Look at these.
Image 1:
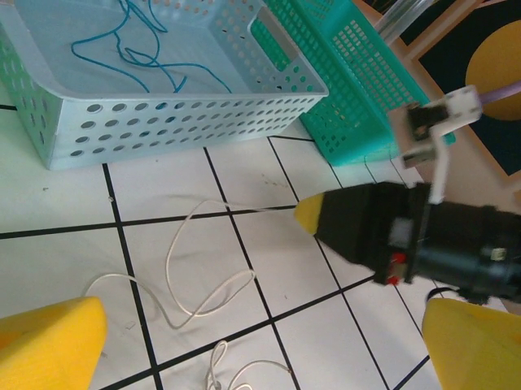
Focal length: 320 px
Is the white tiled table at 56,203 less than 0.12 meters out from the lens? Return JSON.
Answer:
{"answer": false}
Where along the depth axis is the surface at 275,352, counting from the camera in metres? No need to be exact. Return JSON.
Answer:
{"answer_m": 0.25}
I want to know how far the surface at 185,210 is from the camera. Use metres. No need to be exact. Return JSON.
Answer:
{"answer_m": 0.27}
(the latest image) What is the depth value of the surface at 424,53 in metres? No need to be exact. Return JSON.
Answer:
{"answer_m": 0.69}
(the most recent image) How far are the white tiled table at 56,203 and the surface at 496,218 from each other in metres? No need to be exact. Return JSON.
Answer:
{"answer_m": 0.28}
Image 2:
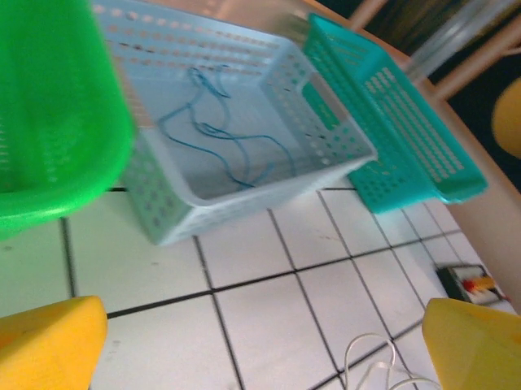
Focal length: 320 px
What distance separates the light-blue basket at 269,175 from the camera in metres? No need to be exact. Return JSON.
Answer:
{"answer_m": 0.39}
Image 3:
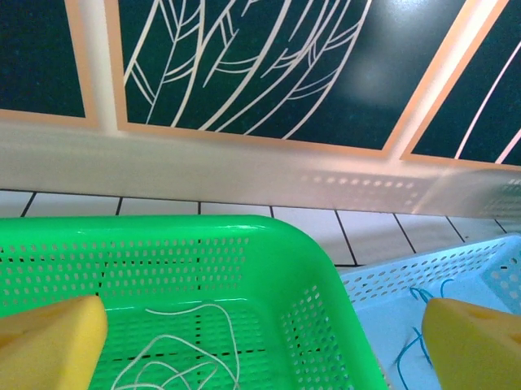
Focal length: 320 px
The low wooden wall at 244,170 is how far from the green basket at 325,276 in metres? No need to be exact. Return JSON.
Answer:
{"answer_m": 0.18}
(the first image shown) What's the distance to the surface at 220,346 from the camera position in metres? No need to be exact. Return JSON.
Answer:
{"answer_m": 0.23}
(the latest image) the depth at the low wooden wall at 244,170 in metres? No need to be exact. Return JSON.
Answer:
{"answer_m": 0.41}
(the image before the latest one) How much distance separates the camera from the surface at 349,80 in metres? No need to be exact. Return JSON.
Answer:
{"answer_m": 0.45}
